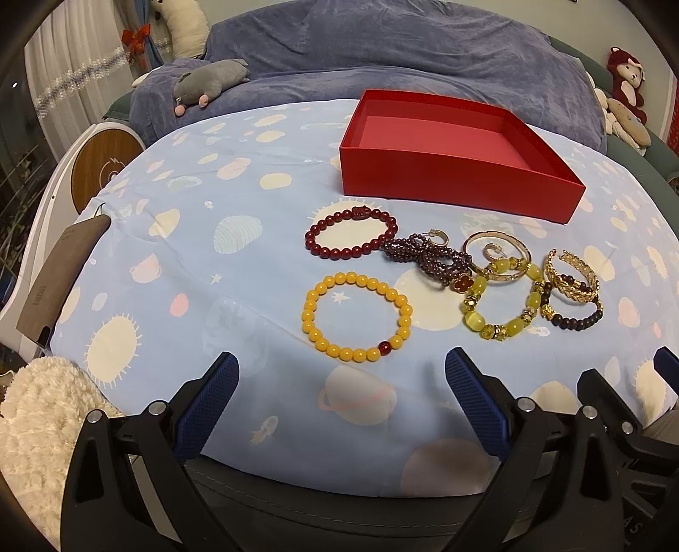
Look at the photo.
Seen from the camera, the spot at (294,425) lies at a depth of 4.6 in.
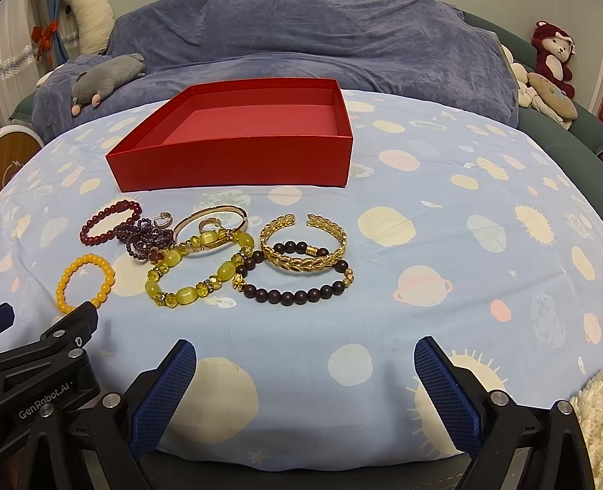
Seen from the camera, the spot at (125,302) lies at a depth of 6.2 in.
